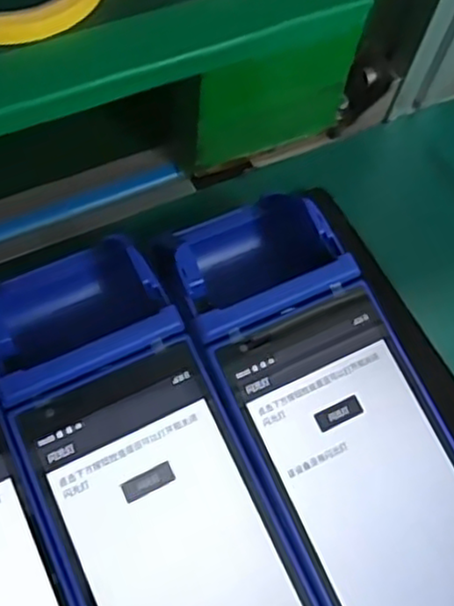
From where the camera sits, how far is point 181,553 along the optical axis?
27.2 centimetres

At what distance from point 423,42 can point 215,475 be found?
0.822 feet

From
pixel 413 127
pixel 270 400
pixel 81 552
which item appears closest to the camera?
pixel 81 552

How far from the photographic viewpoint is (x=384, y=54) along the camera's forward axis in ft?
1.285

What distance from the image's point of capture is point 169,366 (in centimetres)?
28.7

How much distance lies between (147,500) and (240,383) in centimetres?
5.8

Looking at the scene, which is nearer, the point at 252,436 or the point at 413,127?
the point at 252,436

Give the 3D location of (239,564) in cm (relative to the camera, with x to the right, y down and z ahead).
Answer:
(0.4, 10.0, 27.4)

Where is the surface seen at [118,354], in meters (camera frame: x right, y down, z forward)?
(-0.045, 0.021, 0.286)

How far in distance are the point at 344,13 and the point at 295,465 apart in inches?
8.27

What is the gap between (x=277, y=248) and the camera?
34.8cm

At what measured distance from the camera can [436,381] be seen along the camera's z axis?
0.343 m

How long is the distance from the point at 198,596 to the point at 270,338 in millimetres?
103

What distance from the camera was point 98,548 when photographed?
26.4 cm

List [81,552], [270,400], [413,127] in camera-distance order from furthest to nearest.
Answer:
[413,127] > [270,400] > [81,552]

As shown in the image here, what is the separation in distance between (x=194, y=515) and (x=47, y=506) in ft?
0.184

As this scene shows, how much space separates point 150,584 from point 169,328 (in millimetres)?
98

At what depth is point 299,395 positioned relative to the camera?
29.2cm

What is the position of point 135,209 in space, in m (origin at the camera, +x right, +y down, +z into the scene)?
(-0.053, -0.054, 0.390)

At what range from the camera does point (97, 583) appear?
26.1cm

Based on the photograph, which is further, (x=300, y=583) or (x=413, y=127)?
(x=413, y=127)

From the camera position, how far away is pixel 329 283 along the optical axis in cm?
30.7

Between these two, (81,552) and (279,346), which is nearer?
(81,552)
